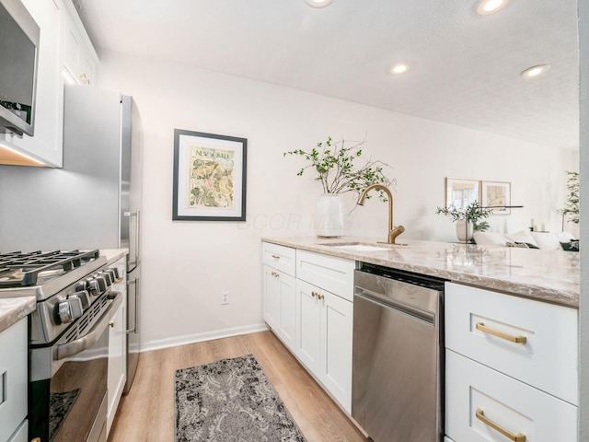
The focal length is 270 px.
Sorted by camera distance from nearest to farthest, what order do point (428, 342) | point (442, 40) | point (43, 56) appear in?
point (428, 342)
point (43, 56)
point (442, 40)

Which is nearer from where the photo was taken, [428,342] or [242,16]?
[428,342]

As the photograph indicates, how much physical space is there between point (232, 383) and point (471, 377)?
1.45 m

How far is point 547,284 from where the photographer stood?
67cm

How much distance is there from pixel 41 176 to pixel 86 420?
4.12ft

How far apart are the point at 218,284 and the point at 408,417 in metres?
1.87

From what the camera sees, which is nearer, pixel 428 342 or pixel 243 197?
pixel 428 342

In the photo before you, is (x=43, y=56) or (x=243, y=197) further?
(x=243, y=197)

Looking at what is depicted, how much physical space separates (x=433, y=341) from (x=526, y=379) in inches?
10.2

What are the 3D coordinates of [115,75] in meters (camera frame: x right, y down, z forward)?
(-1.45, -1.18, 2.21)

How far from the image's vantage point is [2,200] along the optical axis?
141cm

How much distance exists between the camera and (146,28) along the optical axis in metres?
1.94

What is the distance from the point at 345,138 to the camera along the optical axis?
3.13 meters

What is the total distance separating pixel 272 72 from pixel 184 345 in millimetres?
2563

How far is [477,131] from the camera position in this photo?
413cm

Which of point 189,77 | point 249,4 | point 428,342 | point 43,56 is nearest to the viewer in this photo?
point 428,342

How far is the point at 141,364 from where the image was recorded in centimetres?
203

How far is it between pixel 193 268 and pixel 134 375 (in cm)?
87

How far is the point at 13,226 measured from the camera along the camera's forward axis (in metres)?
1.42

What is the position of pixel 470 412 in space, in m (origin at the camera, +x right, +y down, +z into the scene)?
(0.54, 0.59, 0.84)

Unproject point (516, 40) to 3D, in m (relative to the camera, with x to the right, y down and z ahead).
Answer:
(1.68, -1.36, 2.06)

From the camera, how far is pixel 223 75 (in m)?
2.55

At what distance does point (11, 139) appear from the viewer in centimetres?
110
